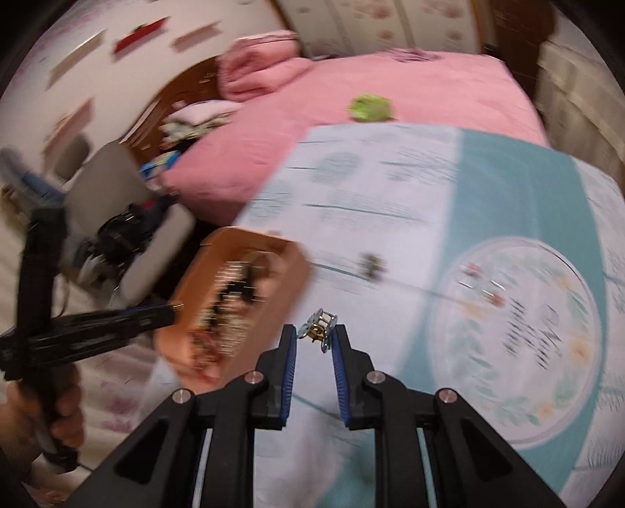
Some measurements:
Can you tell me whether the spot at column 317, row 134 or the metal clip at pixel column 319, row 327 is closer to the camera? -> metal clip at pixel column 319, row 327
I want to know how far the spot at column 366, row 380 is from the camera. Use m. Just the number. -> 0.076
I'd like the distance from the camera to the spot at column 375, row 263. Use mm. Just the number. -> 231
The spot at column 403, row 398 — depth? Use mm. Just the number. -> 65
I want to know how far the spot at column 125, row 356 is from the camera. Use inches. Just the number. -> 24.5
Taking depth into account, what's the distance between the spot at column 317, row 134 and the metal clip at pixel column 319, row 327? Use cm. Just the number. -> 42.9
